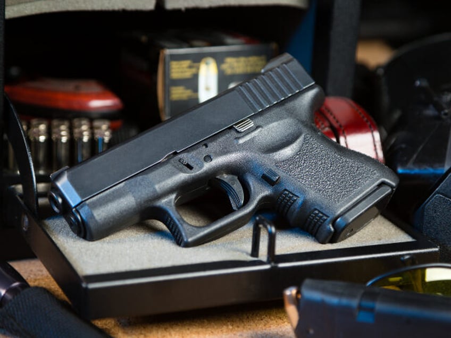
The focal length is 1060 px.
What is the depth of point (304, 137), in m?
0.599
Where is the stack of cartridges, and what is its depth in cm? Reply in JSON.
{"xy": [63, 142], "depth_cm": 67.5}
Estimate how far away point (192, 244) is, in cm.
56.6
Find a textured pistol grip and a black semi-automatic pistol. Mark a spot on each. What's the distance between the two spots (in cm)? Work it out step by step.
Textured pistol grip: pixel (330, 186), depth ≈ 58.2 cm
Black semi-automatic pistol: pixel (232, 162), depth ≈ 58.7 cm
Offset across the image ≈ 5.5 cm
Depth offset = 58.7 - 58.2 = 0.5 cm
Straight-line distance = √(offset across the image² + depth offset²) = √(5.5² + 0.5²) = 5.5 cm
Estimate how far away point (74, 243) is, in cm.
56.6
